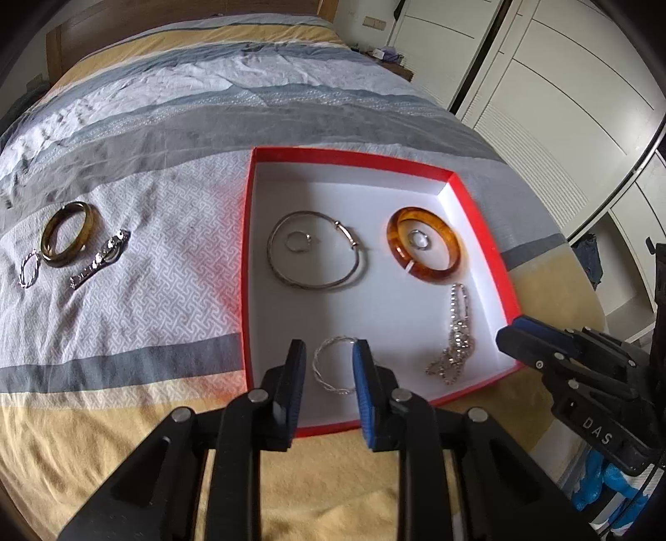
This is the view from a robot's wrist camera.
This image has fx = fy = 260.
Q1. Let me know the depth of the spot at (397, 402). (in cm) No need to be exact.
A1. 7 centimetres.

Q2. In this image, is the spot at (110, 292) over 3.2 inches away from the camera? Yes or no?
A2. Yes.

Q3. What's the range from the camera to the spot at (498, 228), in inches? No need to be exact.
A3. 10 inches.

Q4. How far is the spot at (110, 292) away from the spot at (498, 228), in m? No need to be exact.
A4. 0.40 metres.

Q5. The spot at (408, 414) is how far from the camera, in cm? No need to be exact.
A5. 7 centimetres.

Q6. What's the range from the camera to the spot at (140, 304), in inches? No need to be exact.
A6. 6 inches.

